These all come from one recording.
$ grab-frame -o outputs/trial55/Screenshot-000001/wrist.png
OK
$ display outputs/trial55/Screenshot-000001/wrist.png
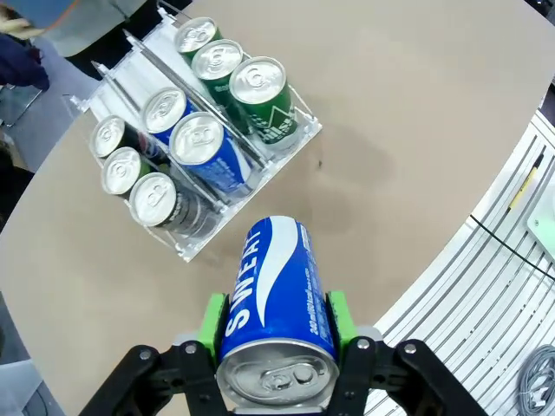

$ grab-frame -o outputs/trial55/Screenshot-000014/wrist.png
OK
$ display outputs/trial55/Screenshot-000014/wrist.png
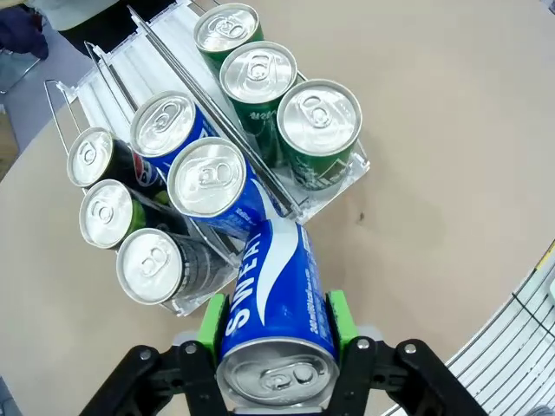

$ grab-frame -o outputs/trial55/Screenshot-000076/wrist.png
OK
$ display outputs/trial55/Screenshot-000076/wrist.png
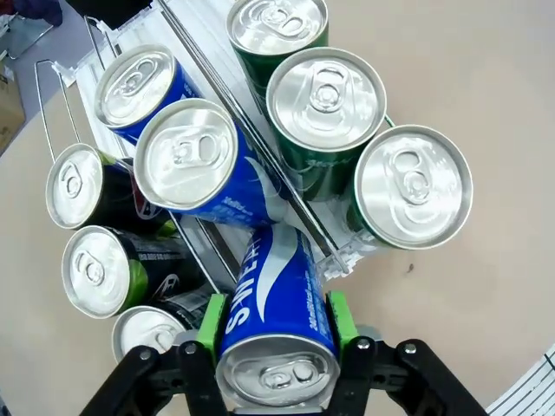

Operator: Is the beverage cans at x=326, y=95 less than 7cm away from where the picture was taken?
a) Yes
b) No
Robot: b
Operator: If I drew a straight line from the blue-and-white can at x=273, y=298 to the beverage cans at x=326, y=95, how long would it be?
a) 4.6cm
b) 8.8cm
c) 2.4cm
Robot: b
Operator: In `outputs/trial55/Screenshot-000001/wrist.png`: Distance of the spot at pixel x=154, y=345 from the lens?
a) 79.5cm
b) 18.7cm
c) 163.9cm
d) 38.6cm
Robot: d
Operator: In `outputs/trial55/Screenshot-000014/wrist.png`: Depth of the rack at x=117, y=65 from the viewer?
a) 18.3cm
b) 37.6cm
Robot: b
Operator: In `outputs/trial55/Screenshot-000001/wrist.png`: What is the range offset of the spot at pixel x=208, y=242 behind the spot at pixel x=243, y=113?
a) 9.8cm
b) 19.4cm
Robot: a
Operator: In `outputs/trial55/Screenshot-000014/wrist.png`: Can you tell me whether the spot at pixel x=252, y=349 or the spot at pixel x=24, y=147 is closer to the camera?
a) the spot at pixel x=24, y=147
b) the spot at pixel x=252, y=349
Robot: b
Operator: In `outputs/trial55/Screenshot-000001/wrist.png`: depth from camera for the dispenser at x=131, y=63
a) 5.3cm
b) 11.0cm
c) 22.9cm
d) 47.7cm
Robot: d
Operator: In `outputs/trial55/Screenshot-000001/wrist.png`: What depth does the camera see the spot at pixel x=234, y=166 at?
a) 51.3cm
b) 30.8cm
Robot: b
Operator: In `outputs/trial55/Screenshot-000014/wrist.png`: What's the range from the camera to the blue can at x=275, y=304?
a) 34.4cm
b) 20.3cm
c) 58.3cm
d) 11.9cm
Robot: d
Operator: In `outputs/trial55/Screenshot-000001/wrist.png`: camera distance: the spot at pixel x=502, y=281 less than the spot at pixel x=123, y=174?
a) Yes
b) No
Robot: b
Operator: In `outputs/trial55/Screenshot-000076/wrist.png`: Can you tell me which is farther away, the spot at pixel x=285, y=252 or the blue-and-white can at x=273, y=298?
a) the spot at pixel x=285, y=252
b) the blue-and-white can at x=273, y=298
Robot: a
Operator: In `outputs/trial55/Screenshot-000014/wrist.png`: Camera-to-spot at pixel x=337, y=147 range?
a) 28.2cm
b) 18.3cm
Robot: b
